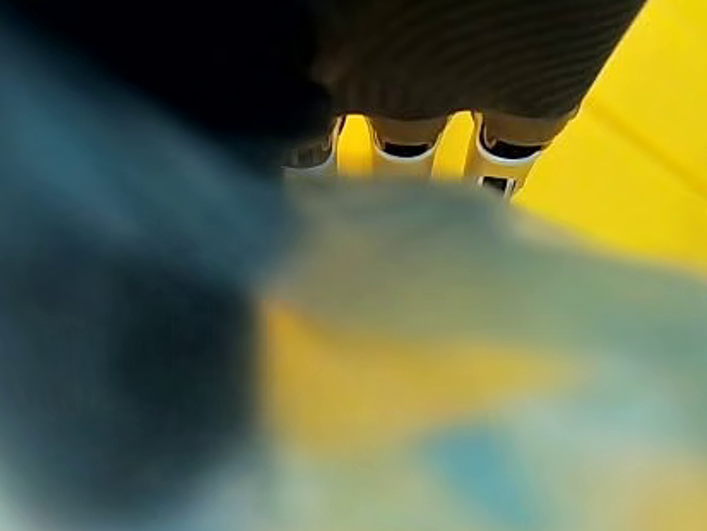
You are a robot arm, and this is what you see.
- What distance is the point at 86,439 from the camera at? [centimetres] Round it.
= 10
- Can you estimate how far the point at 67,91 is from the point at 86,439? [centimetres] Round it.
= 6
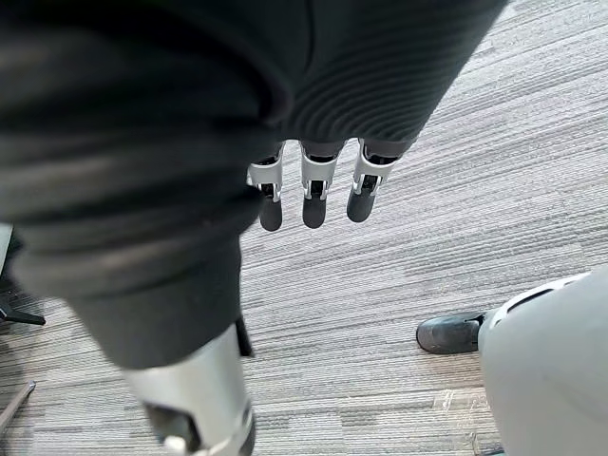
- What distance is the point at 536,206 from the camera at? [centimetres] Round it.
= 50
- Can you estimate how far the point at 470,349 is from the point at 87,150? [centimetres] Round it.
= 58
